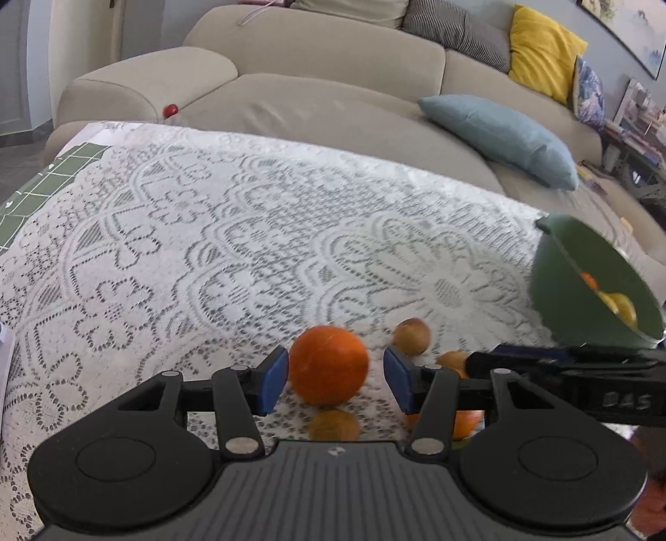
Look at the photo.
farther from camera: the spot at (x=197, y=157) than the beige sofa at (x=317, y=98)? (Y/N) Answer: N
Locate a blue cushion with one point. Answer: (x=500, y=138)
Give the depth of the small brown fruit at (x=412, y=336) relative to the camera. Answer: 20.6 cm
